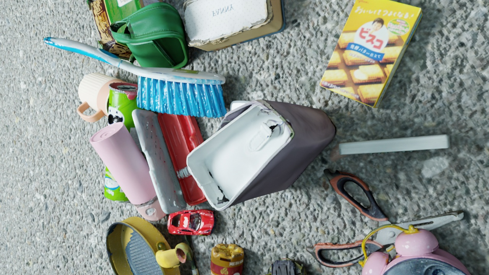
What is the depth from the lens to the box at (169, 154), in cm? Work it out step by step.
Opposite edges: (141, 109), (175, 212)
Actual span across the view ≈ 19.9 cm
Apparent span = √((175 - 141)² + (212 - 109)²) = 108 px
Focal length ≈ 350 px
Depth = focal length · actual span / apparent span = 350 · 19.9 / 108 = 64.5 cm
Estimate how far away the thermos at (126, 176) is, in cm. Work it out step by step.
Opposite edges: (103, 128), (163, 217)
Actual span across the view ≈ 20.1 cm
Apparent span = √((163 - 103)² + (217 - 128)²) = 107 px
Depth = focal length · actual span / apparent span = 350 · 20.1 / 107 = 65.7 cm
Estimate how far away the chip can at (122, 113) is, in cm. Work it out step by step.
Opposite edges: (123, 82), (118, 201)
Actual span across the view ≈ 23.9 cm
Apparent span = √((123 - 118)² + (201 - 82)²) = 119 px
Depth = focal length · actual span / apparent span = 350 · 23.9 / 119 = 70.3 cm
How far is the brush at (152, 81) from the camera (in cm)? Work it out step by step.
Opposite edges: (43, 40), (225, 81)
Actual span across the view ≈ 32.2 cm
Apparent span = √((225 - 43)² + (81 - 40)²) = 187 px
Depth = focal length · actual span / apparent span = 350 · 32.2 / 187 = 60.3 cm
